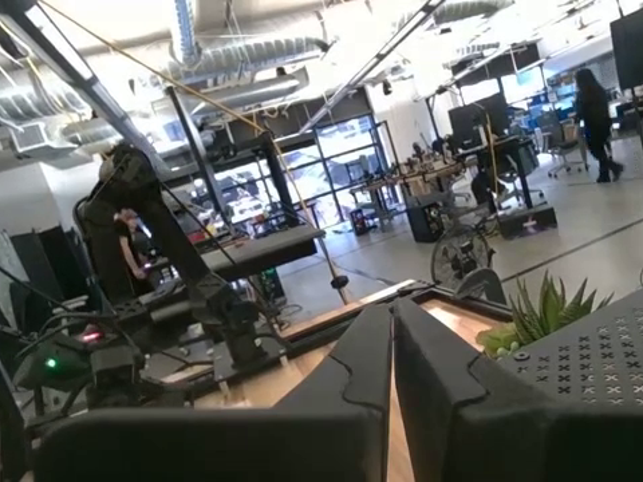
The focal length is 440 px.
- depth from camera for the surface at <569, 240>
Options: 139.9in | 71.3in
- 139.9in
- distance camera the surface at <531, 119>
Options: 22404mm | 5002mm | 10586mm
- 5002mm
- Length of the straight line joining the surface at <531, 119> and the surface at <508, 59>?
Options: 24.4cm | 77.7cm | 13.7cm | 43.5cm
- 77.7cm
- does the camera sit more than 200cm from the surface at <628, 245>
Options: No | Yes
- Yes
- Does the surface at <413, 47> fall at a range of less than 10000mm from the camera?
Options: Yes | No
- Yes
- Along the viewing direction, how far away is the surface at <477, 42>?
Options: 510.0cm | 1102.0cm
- 510.0cm
